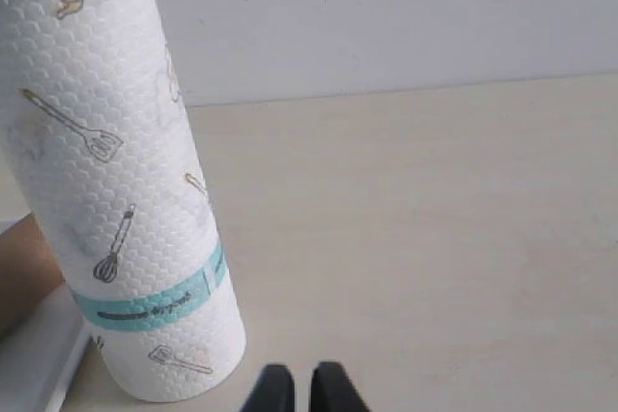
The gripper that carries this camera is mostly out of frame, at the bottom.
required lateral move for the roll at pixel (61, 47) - Left.
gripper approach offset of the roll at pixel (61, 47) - 5.3 in.
